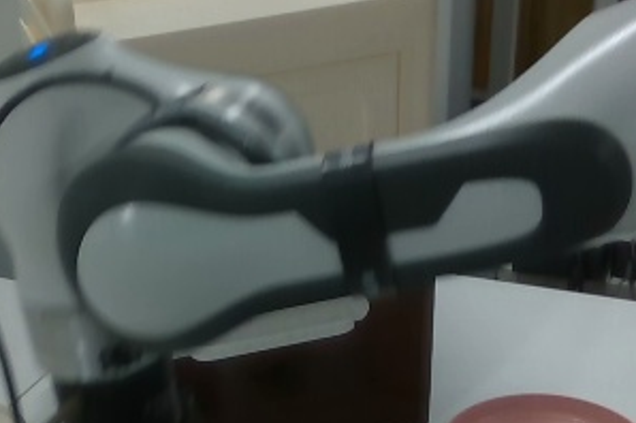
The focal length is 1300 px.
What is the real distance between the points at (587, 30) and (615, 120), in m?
0.059
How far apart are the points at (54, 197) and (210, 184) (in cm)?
13.3
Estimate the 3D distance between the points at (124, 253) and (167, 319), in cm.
3.8
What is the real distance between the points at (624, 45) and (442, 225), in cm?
10.9
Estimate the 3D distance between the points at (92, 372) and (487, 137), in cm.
27.5
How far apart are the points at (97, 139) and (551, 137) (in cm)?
24.3
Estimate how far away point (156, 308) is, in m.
0.605
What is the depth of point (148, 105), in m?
0.679
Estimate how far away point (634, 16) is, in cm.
57.6
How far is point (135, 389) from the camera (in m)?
0.760
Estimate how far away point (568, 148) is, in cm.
54.7
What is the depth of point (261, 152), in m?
0.645
